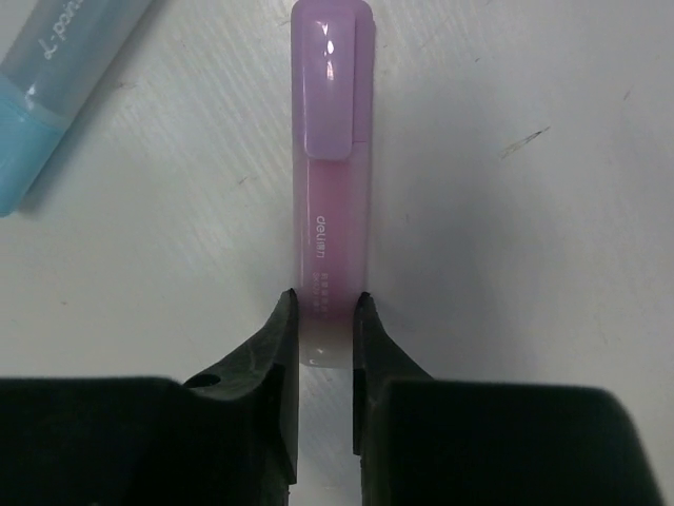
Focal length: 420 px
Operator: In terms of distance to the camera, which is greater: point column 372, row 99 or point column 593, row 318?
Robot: point column 593, row 318
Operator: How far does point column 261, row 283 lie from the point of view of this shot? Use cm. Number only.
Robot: 14.8
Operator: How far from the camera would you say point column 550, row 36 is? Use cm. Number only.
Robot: 11.9
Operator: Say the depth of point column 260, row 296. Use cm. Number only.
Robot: 15.0
